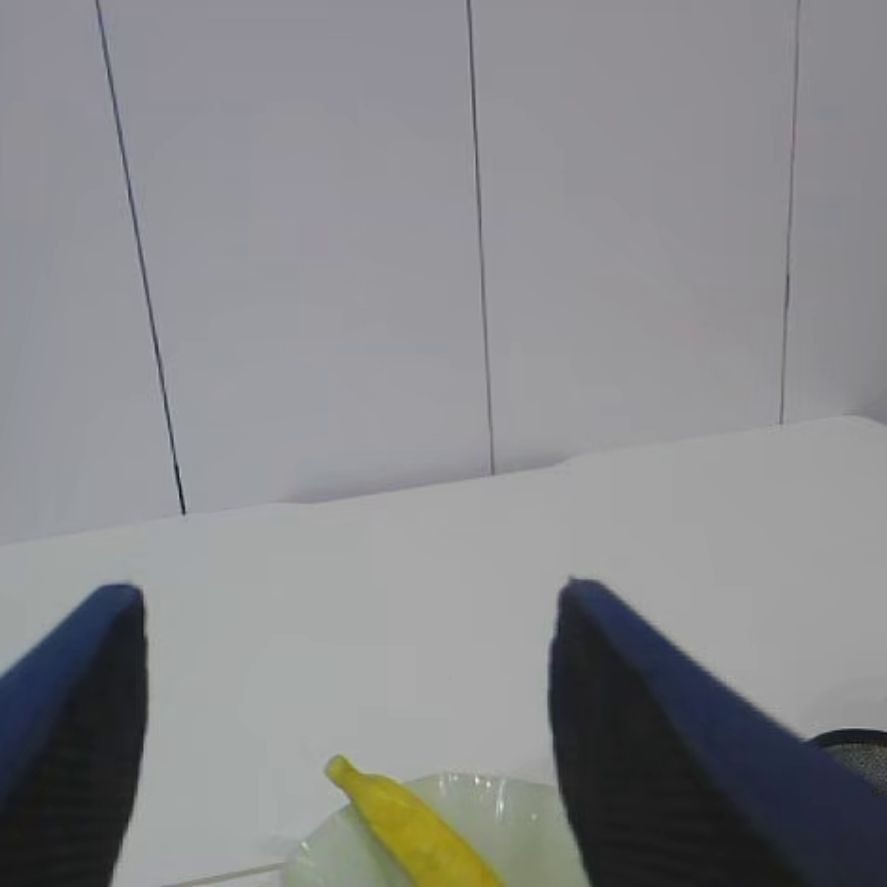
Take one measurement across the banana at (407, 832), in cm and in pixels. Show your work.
Physical span: about 3.5 cm
Opposite edges: (388, 852), (432, 808)
Span in pixels = sqrt((432 - 388)^2 + (852 - 808)^2) = 62 px
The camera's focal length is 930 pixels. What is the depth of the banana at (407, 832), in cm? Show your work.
Depth = focal length * physical span / span in pixels = 930 * 3.5 / 62 = 52.5 cm
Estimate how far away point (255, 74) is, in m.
0.99
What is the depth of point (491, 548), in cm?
97.1
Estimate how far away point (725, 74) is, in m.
1.06
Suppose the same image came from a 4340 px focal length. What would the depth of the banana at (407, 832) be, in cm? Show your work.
Depth = focal length * physical span / span in pixels = 4340 * 3.5 / 62 = 245.0 cm
